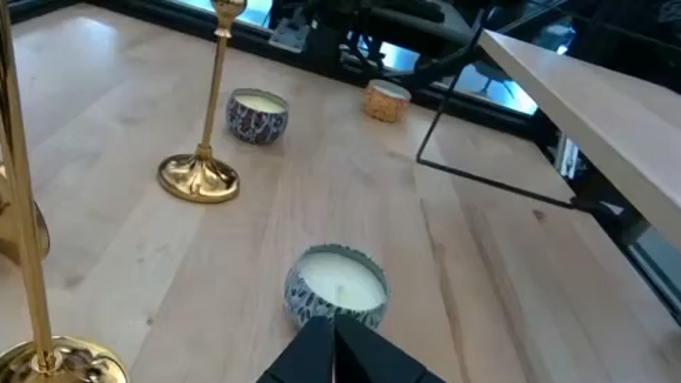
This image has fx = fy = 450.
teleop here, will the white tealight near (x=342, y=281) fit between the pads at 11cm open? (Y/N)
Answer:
Y
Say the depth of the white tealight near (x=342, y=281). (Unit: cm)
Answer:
That's 26.9cm.
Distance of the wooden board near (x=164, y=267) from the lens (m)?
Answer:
0.282m or so.
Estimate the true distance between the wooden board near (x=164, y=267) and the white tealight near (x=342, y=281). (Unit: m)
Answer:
~0.112m
